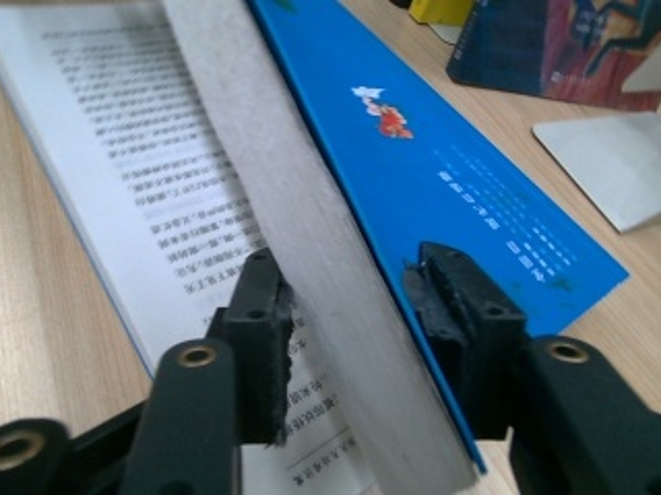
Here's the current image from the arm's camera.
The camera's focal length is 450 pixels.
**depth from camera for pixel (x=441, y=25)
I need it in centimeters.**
The depth is 32.5 cm.

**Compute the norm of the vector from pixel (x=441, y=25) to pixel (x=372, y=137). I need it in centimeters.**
They're about 19.7 cm apart.

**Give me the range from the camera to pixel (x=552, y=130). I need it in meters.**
0.279 m, roughly.

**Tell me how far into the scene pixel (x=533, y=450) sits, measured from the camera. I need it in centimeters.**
It's about 6.9 cm away.

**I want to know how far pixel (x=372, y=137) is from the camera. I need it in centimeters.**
The camera is 17.9 cm from pixel (x=372, y=137).

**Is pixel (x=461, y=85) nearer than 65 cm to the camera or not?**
yes

